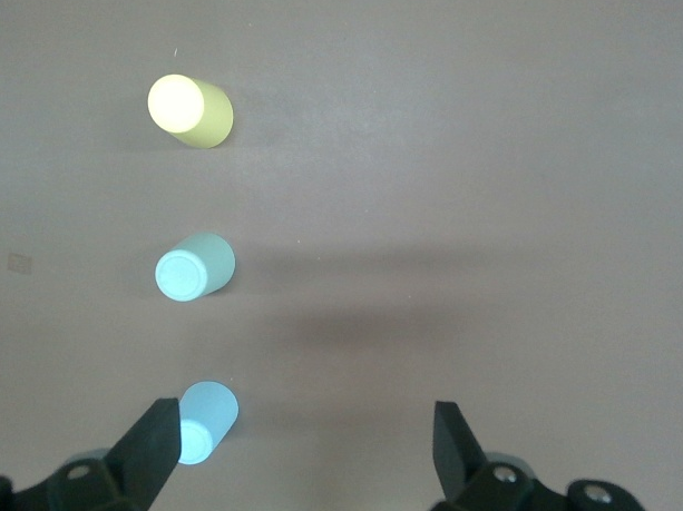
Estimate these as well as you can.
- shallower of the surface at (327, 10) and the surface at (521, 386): surface at (327, 10)
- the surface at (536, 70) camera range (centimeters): 49.8
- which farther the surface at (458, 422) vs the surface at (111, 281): surface at (111, 281)
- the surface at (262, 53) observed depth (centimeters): 49.6
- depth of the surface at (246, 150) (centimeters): 51.6
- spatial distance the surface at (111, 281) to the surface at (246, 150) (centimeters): 24.0
